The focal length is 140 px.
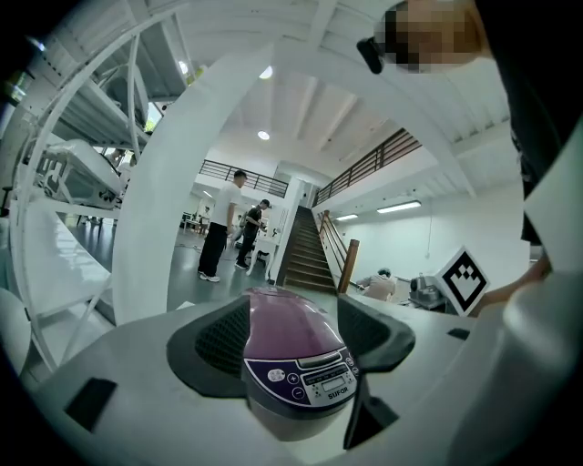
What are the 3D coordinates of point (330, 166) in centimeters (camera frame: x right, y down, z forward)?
(198.1, -367.2, 719.3)

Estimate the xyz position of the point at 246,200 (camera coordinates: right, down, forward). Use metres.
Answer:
(-2.406, -1.511, 6.506)

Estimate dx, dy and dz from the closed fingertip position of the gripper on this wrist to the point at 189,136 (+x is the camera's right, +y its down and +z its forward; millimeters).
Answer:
(-519, -518, 381)

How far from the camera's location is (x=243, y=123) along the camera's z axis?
5954 mm

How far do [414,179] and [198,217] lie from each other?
7.795m

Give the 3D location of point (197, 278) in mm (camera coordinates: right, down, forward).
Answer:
(-1403, 690, 1671)

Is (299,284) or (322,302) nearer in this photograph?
(322,302)

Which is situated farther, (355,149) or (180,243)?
(355,149)

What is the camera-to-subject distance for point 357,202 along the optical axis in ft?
12.177

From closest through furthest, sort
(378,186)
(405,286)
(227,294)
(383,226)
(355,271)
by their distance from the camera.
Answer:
(227,294)
(405,286)
(378,186)
(383,226)
(355,271)

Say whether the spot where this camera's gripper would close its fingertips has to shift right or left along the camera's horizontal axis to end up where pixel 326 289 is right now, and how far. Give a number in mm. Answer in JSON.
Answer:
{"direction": "right", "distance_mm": 677}

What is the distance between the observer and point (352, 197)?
3.421 m

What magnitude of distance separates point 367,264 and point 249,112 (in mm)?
8151

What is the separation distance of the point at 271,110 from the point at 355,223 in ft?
20.433

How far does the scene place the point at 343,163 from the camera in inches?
285.02

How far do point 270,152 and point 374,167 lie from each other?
18.505ft

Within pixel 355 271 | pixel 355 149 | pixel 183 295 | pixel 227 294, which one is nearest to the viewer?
pixel 183 295

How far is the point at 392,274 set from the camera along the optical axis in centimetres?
287.4

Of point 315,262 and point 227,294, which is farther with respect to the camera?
point 315,262

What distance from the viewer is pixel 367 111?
381.6 centimetres

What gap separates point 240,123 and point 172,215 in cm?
818.1

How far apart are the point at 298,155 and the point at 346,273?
21.725ft

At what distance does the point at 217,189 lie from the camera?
19.617 feet

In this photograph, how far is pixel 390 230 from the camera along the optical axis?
3.324m

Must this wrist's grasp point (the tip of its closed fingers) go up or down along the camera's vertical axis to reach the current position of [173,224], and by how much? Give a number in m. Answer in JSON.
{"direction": "up", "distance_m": 0.089}

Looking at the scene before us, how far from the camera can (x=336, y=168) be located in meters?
7.251

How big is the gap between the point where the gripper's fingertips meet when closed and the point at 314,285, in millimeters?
2905
